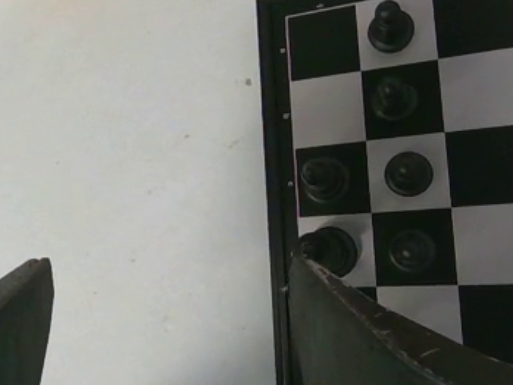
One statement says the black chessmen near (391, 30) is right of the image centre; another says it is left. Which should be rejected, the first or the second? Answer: the second
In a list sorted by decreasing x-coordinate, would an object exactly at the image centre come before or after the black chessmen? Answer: after
